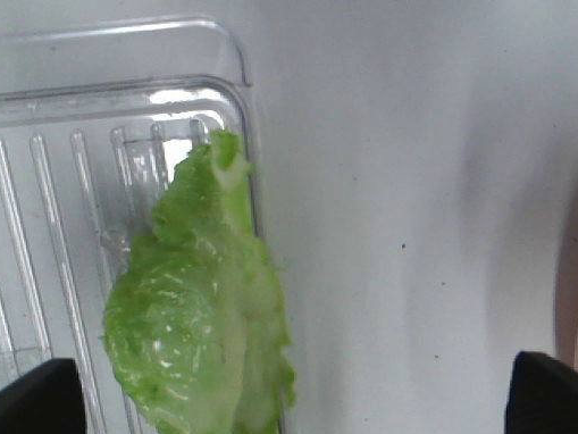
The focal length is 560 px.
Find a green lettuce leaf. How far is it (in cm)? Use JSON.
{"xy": [198, 337], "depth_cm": 15.8}
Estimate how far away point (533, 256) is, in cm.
17.7
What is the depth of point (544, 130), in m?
0.167
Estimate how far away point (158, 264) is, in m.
0.160
